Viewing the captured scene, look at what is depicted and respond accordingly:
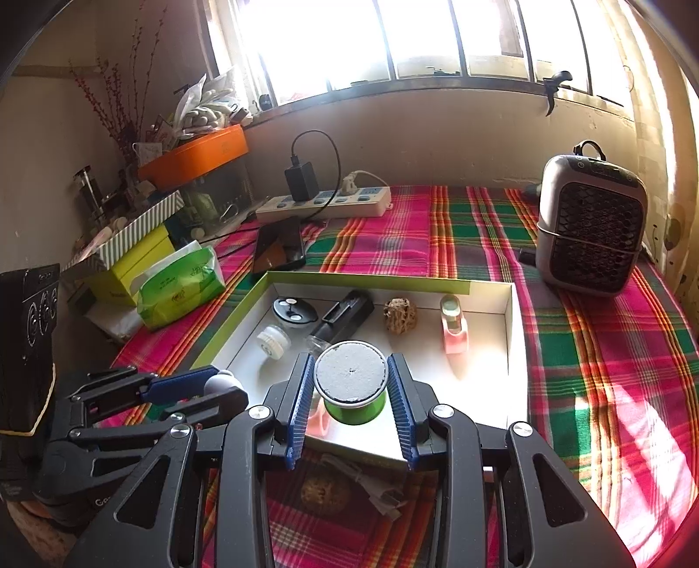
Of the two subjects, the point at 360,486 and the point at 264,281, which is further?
the point at 264,281

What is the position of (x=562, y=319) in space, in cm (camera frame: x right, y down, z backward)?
(19.6, 2.4, -18.8)

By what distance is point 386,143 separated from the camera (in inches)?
18.84

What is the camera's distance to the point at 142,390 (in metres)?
0.126

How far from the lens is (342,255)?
1.100 feet

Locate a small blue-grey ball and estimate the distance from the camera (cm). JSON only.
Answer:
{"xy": [226, 379], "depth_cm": 14.7}

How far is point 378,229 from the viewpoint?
37.1cm

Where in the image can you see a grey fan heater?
(591, 232)

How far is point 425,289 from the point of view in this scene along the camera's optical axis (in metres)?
0.222

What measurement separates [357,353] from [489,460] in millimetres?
75

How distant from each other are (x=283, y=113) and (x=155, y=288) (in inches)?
18.07

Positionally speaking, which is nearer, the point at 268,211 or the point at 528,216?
the point at 528,216

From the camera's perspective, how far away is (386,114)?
1.443 ft

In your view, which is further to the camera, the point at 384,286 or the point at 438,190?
the point at 438,190

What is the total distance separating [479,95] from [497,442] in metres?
0.537

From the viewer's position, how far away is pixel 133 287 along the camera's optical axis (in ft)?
0.921

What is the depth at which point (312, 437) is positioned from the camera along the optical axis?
0.132 m

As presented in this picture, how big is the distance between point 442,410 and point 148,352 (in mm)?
354

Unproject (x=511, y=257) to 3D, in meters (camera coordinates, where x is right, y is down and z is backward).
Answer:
(0.190, -0.042, -0.270)
